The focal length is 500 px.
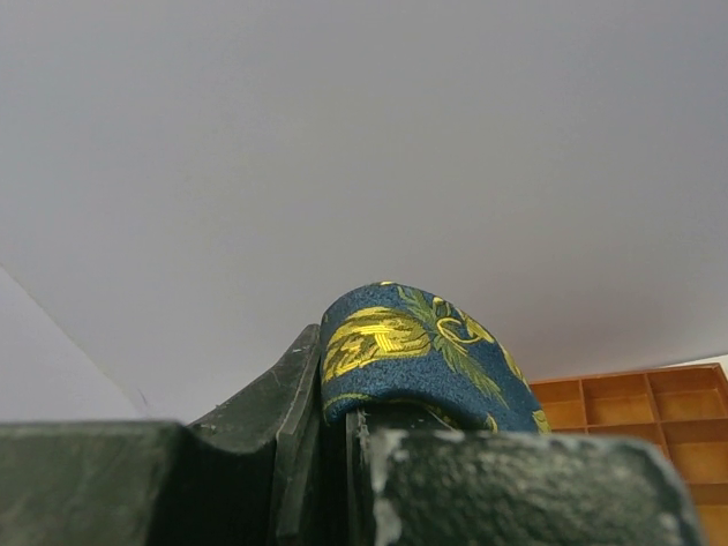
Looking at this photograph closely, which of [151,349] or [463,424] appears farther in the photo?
[151,349]

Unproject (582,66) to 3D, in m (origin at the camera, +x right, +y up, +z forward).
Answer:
(0.227, 0.215, 0.523)

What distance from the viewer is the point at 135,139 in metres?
0.606

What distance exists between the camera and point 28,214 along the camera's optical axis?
0.685m

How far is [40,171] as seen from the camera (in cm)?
64.4

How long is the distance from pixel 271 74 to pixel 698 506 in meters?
0.678

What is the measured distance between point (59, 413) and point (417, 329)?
0.848 meters

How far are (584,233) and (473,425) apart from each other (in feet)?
1.988

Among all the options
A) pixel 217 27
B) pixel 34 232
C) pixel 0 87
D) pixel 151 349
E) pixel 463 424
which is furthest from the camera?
pixel 151 349

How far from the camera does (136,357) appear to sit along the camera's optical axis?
0.837 metres

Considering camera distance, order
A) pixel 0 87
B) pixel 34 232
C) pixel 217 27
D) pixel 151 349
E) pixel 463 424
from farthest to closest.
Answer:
pixel 151 349, pixel 34 232, pixel 0 87, pixel 217 27, pixel 463 424

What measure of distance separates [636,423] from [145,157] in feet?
2.343

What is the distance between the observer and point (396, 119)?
57.0 cm

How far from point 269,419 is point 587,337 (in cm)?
73.1

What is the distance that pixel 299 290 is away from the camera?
724 millimetres

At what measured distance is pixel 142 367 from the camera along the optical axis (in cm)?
85.1

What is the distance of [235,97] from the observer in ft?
1.865

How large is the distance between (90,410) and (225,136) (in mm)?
538

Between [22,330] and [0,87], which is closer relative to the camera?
[0,87]

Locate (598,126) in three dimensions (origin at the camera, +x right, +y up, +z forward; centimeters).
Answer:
(25.9, 16.2, 55.5)

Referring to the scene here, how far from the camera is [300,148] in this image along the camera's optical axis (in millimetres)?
599

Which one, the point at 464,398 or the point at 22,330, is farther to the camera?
the point at 22,330

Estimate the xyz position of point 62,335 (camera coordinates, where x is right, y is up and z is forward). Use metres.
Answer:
(-0.495, -0.103, 0.806)
